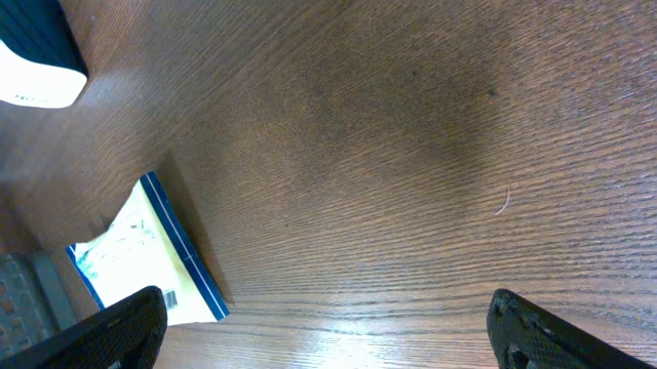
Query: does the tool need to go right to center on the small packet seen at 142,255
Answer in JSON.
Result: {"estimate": false}
